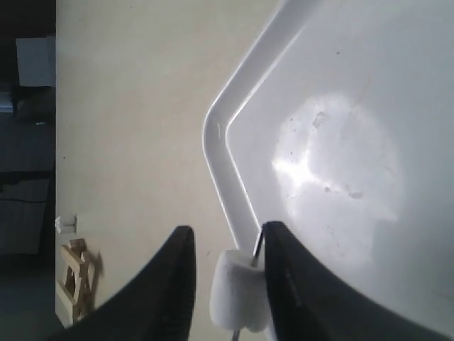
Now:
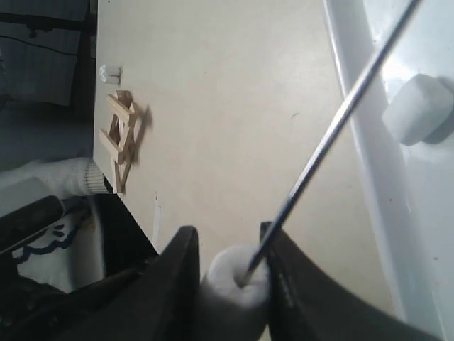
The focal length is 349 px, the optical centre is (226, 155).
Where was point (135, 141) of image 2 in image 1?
[90, 290]
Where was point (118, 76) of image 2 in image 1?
[73, 224]
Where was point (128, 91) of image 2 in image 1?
[82, 239]
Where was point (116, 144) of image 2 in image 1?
[71, 296]
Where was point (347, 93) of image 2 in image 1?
[235, 233]
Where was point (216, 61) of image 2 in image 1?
[147, 207]
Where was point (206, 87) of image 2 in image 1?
[142, 230]
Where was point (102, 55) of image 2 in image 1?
[60, 205]
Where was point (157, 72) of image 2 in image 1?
[104, 218]
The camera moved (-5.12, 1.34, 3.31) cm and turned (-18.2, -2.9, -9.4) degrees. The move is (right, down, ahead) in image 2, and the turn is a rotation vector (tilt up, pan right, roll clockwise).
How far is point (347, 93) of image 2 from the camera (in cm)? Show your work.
In image 1: (235, 233)
Lens distortion: small
With the camera's turn undone = (235, 233) rotated by (18.2, 2.9, 9.4) degrees = (249, 123)
Disparity in x = 249 − 347 = -98 px
Pixels from centre = 249 − 226 = 23 px
Depth = (focal length × move right − pixels from centre × move ahead) ÷ disparity = (349 × (-5.12) − 23 × 3.31) ÷ (-98) = (-1786.88 − 76.13) ÷ (-98) = -1863.01 ÷ (-98) = 19.0 cm
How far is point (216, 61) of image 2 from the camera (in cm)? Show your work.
In image 1: (147, 207)
Lens distortion: small
With the camera's turn undone = (147, 207) rotated by (18.2, 2.9, 9.4) degrees = (167, 83)
Disparity in x = 167 − 216 = -49 px
Pixels from centre = 167 − 226 = -59 px
Depth = (focal length × move right − pixels from centre × move ahead) ÷ disparity = (349 × (-5.12) − (-59) × 3.31) ÷ (-49) = (-1786.88 − (-195.29)) ÷ (-49) = -1591.59 ÷ (-49) = 32.5 cm
